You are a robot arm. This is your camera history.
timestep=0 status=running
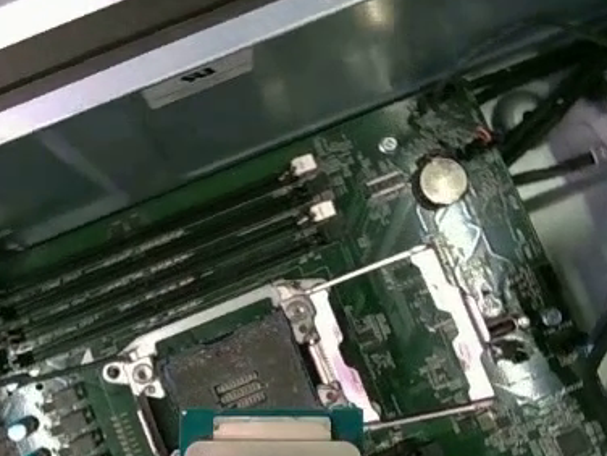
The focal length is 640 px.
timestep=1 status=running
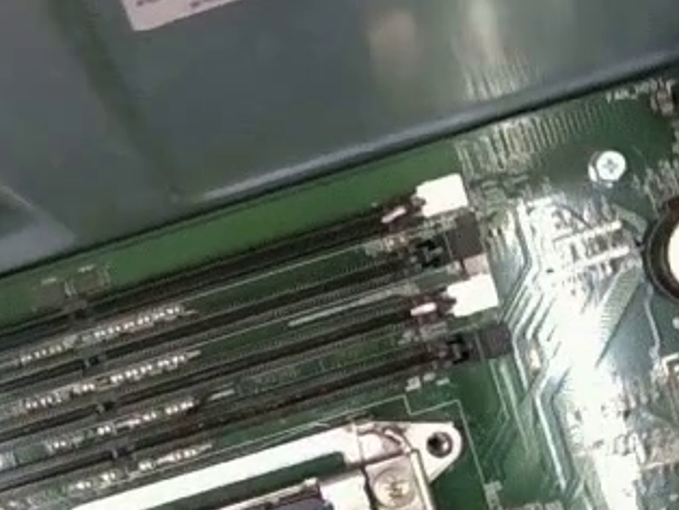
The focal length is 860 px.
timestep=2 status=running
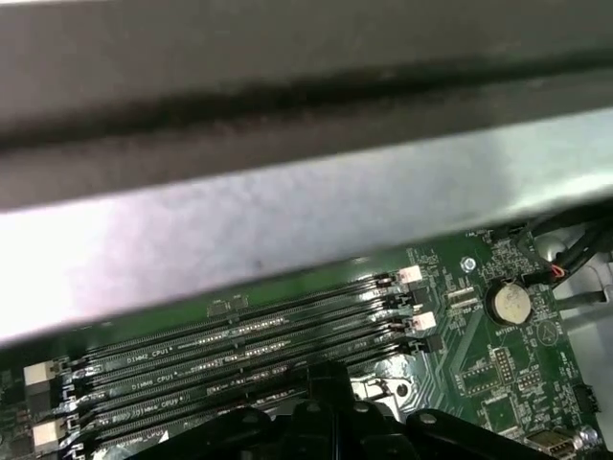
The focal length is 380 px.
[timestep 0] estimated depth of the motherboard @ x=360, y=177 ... 28.4 cm
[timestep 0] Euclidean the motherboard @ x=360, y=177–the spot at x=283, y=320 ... 7.1 cm
